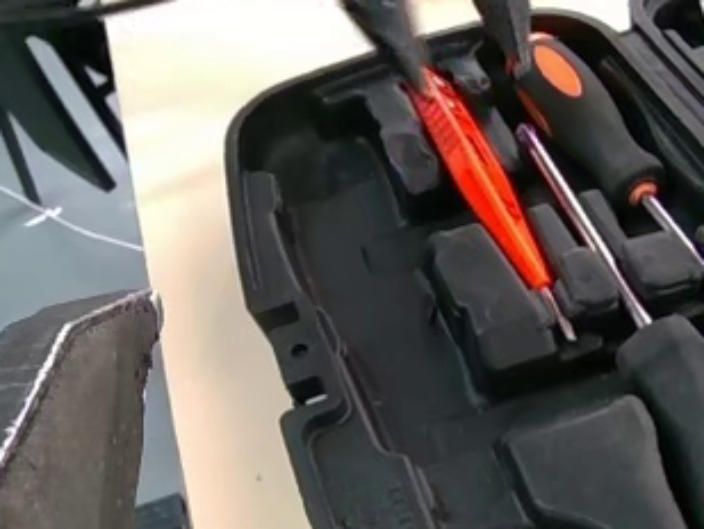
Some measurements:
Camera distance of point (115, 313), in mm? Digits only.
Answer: 89
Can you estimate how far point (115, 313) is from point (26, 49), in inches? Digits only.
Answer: 40.4
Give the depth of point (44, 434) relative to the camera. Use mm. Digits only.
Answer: 68
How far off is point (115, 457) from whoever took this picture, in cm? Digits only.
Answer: 8.5
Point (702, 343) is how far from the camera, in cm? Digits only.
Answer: 22.4
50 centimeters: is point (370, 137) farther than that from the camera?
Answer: no
